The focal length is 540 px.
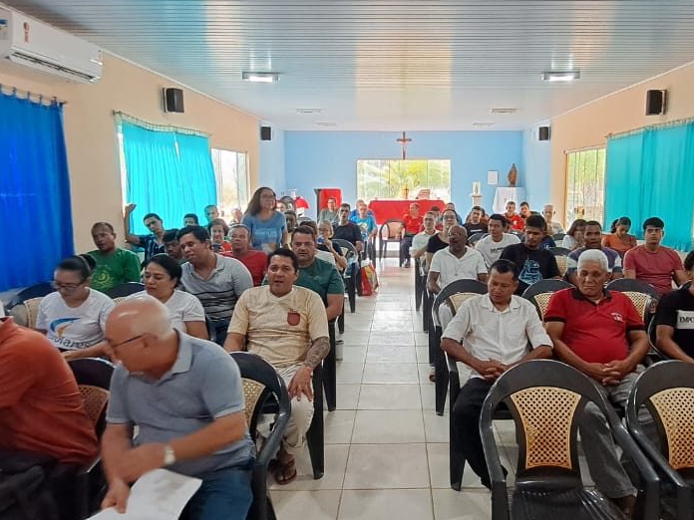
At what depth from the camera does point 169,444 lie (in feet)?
6.06

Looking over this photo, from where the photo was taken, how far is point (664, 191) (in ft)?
18.5

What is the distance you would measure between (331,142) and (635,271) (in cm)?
1075

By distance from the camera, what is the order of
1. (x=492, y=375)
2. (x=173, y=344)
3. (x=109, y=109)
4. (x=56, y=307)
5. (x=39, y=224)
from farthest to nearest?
(x=109, y=109)
(x=39, y=224)
(x=56, y=307)
(x=492, y=375)
(x=173, y=344)

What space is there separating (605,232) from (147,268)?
6501mm

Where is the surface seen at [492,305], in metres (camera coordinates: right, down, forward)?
(0.86, 0.26, 3.06)

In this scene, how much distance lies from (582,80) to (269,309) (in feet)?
17.1

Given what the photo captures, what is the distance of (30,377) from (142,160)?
463 centimetres

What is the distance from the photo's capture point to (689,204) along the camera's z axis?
17.0 feet

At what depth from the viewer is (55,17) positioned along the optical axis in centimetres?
435

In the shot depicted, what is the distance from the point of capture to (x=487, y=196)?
45.8 ft

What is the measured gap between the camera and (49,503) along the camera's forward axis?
75.6 inches

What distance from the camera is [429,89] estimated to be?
720 centimetres

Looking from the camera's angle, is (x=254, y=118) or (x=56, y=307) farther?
(x=254, y=118)

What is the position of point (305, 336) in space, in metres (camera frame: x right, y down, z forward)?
(-0.22, 0.44, 3.22)

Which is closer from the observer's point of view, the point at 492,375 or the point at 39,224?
the point at 492,375

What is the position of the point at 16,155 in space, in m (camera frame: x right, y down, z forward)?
(-2.36, -0.77, 4.31)

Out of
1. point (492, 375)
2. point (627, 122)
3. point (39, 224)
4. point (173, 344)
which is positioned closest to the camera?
point (173, 344)

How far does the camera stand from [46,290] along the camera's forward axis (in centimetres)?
420

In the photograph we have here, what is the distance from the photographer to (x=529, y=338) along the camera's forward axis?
117 inches

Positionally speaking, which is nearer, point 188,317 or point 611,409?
point 611,409

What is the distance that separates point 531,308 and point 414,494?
47.0 inches

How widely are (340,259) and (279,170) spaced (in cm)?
826
